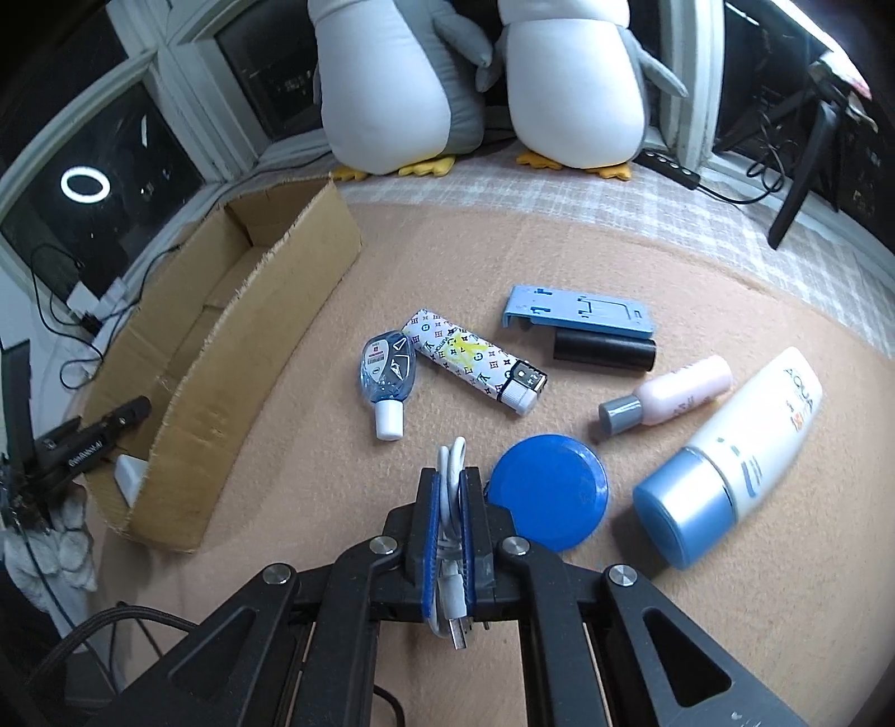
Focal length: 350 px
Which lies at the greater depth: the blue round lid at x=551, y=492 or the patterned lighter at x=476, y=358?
The patterned lighter.
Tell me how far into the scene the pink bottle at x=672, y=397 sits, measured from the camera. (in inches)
5.1 in.
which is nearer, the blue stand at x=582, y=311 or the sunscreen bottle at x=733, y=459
The sunscreen bottle.
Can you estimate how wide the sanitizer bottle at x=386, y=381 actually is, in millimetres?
28 mm.
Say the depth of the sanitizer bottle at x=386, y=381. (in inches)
6.6 in.
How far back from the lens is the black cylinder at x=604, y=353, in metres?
0.153 m.
